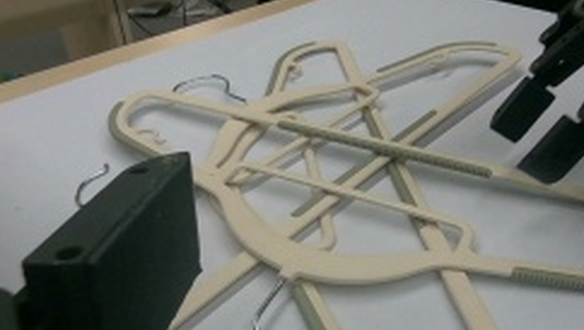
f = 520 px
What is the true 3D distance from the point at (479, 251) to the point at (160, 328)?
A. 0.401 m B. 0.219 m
B
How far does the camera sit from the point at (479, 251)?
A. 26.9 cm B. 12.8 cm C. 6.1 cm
A
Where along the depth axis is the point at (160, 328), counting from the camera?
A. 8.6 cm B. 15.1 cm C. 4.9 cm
A
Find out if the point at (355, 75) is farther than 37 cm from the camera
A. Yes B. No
A
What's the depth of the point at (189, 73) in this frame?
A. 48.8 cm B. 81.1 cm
A
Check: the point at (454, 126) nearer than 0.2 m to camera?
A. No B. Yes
A
